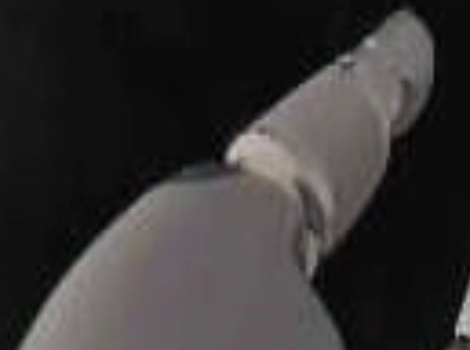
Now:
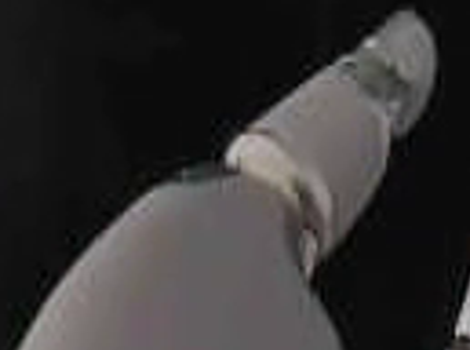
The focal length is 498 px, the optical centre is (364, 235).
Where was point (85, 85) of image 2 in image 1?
[104, 49]
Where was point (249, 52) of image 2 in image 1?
[266, 27]
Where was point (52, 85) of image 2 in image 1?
[71, 47]
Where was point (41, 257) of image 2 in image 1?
[55, 213]
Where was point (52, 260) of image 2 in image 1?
[66, 217]
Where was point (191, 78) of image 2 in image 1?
[208, 48]
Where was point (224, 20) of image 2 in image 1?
out of view
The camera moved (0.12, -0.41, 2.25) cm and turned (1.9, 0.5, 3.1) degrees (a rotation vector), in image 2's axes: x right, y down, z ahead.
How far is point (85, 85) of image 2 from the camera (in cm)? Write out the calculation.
Match in image 1: (104, 49)
Lens distortion: too large to triangulate
Estimated depth ≈ 71.7 cm
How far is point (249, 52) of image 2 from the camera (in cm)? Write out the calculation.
Match in image 1: (266, 27)
Lens distortion: too large to triangulate
Estimated depth ≈ 66.7 cm
